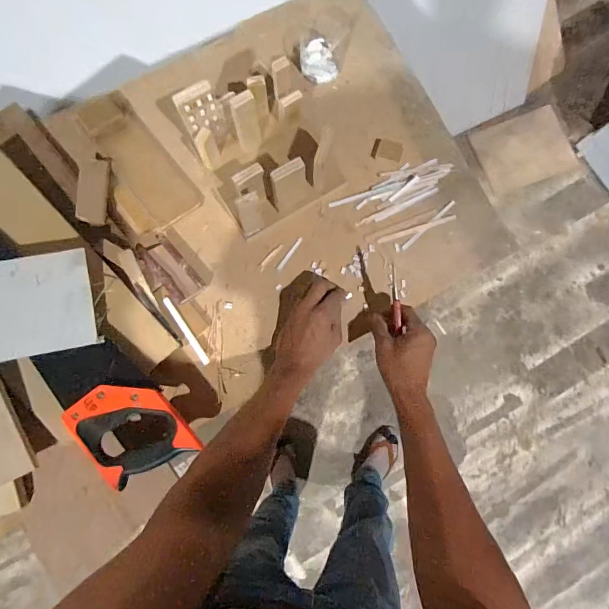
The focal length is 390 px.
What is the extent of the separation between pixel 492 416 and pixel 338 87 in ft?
3.617

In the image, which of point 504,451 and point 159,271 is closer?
point 159,271

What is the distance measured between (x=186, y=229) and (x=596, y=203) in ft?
4.709

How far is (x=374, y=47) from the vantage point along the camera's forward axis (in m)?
0.603

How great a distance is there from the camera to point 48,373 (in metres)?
0.496

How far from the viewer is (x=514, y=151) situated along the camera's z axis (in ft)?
4.341

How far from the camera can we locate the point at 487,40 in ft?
4.050

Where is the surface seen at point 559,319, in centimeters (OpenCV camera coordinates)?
(82.5, 4.8, 125.8)

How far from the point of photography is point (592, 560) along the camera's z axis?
3.873 ft

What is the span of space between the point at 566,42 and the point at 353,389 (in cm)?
138.5

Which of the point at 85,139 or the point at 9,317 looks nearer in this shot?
the point at 9,317

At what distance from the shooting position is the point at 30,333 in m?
0.489

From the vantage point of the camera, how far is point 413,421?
43.4 cm

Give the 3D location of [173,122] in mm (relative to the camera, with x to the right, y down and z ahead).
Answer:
(-197, -273, 583)

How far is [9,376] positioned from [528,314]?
4.318 feet

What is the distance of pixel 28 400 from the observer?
19.36 inches

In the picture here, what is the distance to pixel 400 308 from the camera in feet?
1.648

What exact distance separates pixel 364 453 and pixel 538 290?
2.609ft

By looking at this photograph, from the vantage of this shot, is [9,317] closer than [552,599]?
Yes

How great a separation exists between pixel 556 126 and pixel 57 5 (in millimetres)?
1482

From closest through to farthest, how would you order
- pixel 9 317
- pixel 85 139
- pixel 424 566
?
1. pixel 424 566
2. pixel 9 317
3. pixel 85 139

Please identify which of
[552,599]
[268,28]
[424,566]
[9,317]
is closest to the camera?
[424,566]

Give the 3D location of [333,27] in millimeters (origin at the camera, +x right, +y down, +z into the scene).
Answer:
(45, -436, 610)
